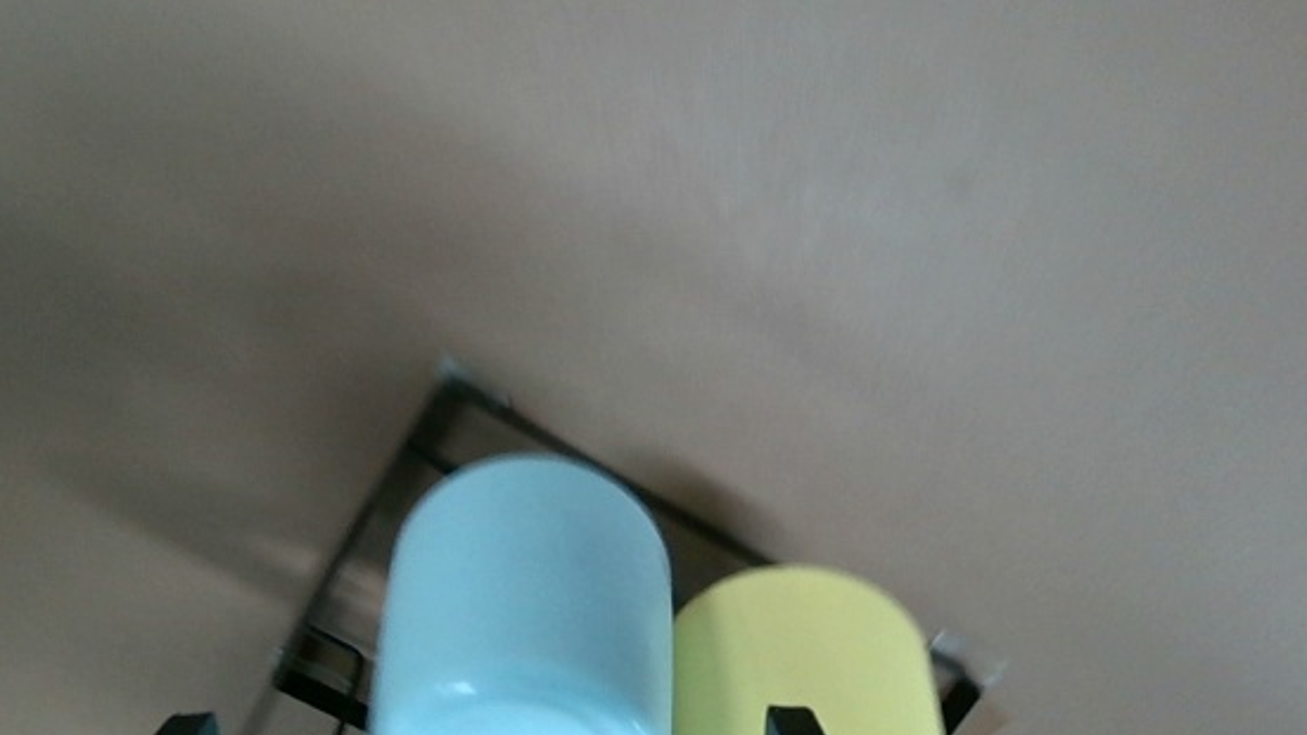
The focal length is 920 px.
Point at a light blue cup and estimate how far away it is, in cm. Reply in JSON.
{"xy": [518, 719], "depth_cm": 18.2}
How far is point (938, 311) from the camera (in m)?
0.314
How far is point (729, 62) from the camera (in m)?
0.292
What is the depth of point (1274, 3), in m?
0.290
